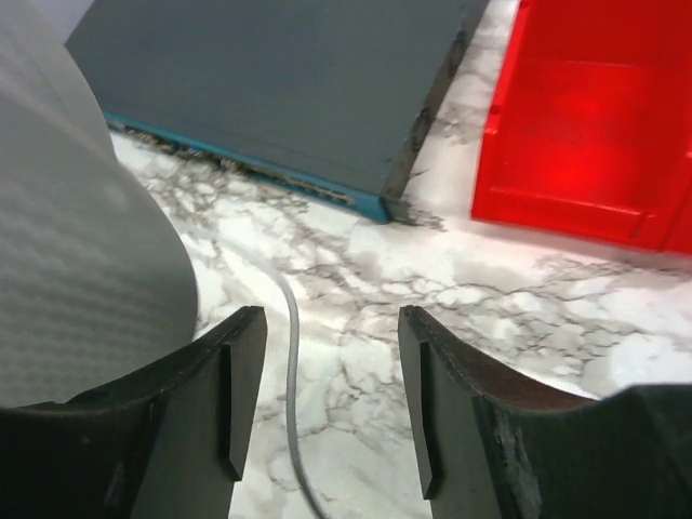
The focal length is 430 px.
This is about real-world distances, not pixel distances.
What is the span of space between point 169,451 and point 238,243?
12.98 inches

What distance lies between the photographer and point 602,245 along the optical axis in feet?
1.003

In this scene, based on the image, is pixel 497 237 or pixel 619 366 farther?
pixel 497 237

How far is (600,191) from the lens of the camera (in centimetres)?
31.4

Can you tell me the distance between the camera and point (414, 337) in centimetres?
11.9

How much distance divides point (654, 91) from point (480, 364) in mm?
343

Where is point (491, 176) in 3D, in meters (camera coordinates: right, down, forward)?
(0.097, -0.058, 0.289)

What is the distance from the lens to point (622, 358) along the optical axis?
28.0cm

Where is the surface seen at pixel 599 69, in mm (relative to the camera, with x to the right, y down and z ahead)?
(206, -158, 345)

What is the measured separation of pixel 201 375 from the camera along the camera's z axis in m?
0.087

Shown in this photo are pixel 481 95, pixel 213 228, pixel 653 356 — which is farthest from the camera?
pixel 213 228

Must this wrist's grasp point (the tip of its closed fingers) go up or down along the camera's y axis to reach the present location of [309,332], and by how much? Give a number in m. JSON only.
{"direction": "down", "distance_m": 0.038}

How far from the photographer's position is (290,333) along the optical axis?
13.72 inches

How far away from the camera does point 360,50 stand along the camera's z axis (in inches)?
14.50

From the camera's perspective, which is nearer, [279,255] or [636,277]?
[636,277]

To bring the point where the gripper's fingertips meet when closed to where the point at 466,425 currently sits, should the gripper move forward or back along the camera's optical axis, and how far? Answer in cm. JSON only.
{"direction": "back", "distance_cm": 8.0}

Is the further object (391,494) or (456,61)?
(456,61)

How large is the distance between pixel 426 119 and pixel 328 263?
0.477 feet

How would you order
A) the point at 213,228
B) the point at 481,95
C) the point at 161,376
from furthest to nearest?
the point at 213,228 → the point at 481,95 → the point at 161,376

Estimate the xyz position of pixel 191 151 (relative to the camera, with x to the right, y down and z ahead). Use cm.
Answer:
(-15.5, -10.9, 41.9)

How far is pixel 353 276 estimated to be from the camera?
350mm

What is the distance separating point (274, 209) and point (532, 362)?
0.819 ft

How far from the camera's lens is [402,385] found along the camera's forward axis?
312 mm

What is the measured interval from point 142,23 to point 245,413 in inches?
19.63

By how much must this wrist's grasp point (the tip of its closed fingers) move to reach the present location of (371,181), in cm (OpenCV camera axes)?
(2.3, -8.1, 17.5)

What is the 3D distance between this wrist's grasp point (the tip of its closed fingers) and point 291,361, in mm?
205

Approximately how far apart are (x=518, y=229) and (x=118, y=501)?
1.041ft
